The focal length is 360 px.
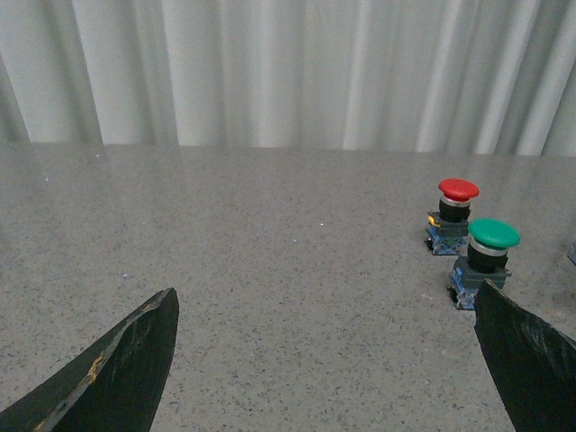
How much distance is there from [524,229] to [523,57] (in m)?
0.347

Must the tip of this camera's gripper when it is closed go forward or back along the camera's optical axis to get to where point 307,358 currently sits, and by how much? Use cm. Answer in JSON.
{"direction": "forward", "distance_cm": 16.3}

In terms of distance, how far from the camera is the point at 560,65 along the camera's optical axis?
59.1 centimetres

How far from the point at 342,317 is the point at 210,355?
0.111 meters

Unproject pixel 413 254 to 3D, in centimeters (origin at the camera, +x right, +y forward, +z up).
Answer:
(13.5, 38.5, -3.5)

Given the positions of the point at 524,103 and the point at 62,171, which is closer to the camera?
the point at 62,171

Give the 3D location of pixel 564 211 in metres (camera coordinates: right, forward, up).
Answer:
(0.373, 0.479, 0.014)

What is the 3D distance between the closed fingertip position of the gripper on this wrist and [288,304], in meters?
0.219

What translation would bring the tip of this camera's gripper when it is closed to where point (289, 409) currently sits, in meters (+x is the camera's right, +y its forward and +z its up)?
(-0.008, 0.128, -0.100)

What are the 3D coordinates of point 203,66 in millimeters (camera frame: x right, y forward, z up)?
(-147, 626, 272)

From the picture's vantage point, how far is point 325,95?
2.127ft

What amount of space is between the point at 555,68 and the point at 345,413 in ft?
2.194

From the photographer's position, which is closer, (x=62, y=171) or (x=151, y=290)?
(x=151, y=290)

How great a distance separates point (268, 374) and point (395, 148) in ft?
1.816

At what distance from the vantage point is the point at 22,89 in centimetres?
64.6

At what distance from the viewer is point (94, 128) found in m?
0.701

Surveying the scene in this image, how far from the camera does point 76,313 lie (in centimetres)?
30.1

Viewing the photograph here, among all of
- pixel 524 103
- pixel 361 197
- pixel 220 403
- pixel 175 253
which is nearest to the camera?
pixel 220 403

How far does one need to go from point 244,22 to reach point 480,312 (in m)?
0.626

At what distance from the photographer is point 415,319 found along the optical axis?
0.989ft

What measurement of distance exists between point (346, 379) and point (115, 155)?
580 millimetres

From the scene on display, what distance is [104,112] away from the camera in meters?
0.659

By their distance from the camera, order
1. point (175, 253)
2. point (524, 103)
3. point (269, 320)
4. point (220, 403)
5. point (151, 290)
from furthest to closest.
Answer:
point (524, 103)
point (175, 253)
point (151, 290)
point (269, 320)
point (220, 403)

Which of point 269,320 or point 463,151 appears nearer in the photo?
point 269,320

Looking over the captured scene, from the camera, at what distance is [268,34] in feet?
1.938

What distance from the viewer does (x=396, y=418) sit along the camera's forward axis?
0.225 meters

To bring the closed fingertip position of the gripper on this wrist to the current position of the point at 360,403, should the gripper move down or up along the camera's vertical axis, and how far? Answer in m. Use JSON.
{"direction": "down", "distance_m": 0.098}
